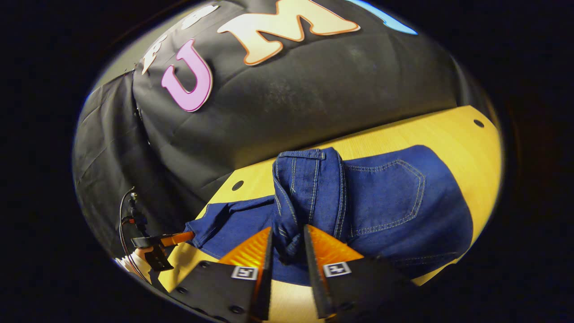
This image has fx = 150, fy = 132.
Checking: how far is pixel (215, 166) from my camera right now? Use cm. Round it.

Roughly 62cm from the viewpoint.

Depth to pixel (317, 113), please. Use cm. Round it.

Close to 37cm.

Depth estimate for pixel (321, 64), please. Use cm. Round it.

26cm.

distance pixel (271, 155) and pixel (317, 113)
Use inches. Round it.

The distance is about 9in.

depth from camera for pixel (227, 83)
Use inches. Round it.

Its depth is about 13in.

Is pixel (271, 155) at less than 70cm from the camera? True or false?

True.

